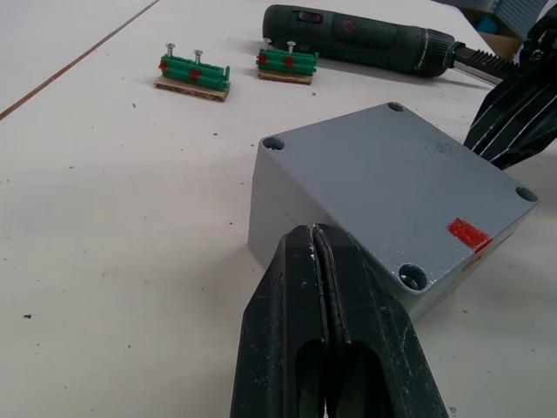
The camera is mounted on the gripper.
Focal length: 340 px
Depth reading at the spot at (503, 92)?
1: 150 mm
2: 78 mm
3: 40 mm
1
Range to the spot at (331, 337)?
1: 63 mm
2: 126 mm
1
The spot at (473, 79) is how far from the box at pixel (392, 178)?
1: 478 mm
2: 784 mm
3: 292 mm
3
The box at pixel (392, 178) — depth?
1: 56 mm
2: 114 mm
2
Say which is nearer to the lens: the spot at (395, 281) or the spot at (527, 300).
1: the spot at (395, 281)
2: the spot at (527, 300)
1
